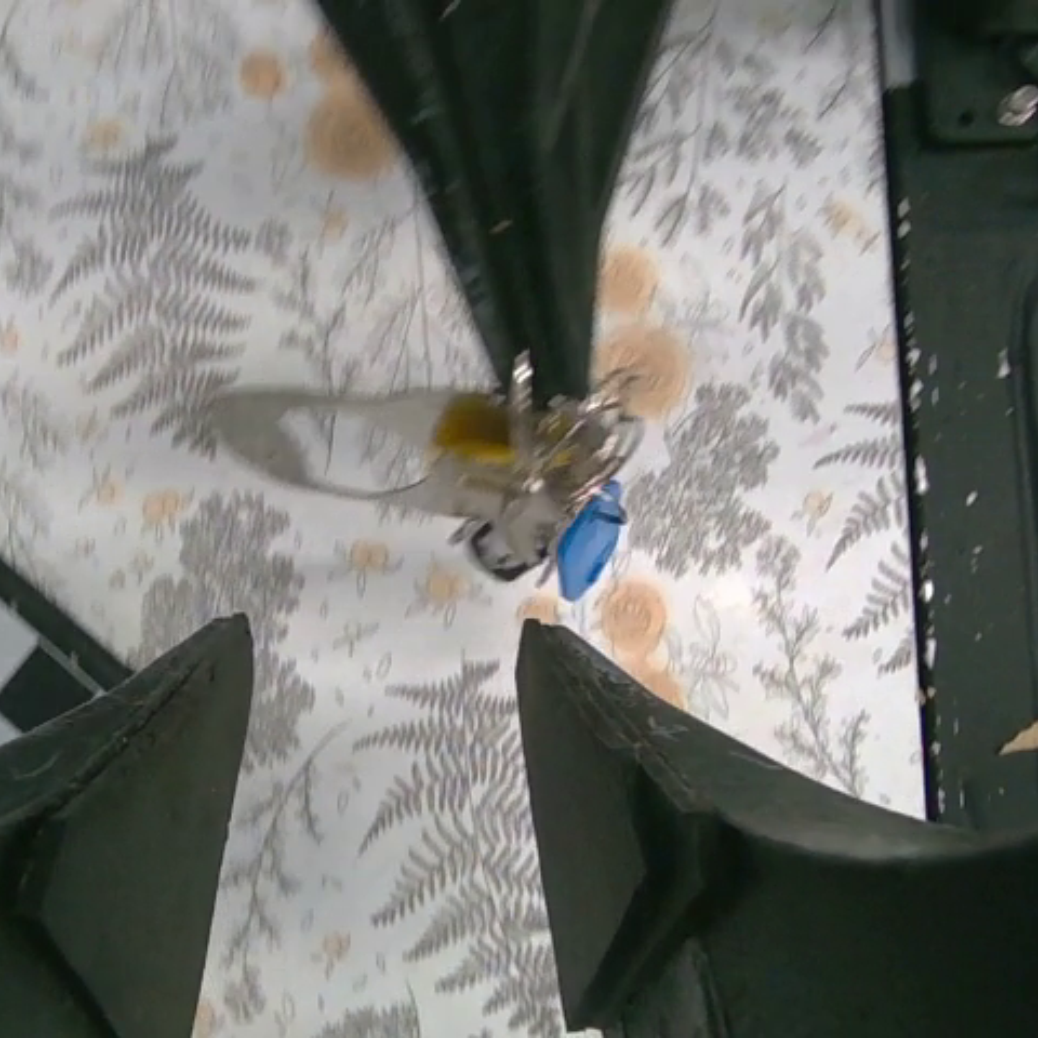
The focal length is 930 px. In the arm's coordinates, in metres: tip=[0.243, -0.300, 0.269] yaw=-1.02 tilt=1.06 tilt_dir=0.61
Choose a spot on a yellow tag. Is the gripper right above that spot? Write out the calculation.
Yellow tag: at (470, 427)
Where the gripper would land: (446, 681)
Gap right in the image ≈ 0.016 m
Gap up in the image ≈ 0.044 m
Image right, in the arm's axes = (cos(yaw), sin(yaw)) = (cos(-1.02), sin(-1.02)) = (0.523, -0.852)
Image up, in the arm's axes = (-sin(yaw), cos(yaw)) = (0.852, 0.523)
Move = gap right × image right + gap up × image up = 0.016 × (0.523, -0.852) + 0.044 × (0.852, 0.523) = (0.046, 0.009) m
New position = tip + move = (0.243, -0.300) + (0.046, 0.009) = (0.289, -0.291) m
Distance to move = √(0.046² + 0.009²) = 0.047 m
Lined up (within 0.02 m)? 0.047 ≥ 0.02, so no
